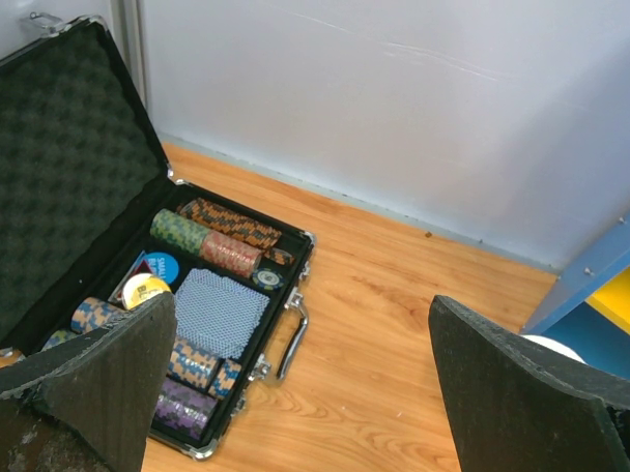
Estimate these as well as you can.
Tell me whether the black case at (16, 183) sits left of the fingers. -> Yes
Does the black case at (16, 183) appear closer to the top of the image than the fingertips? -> Yes
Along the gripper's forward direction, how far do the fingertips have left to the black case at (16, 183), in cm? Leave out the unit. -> 23.0
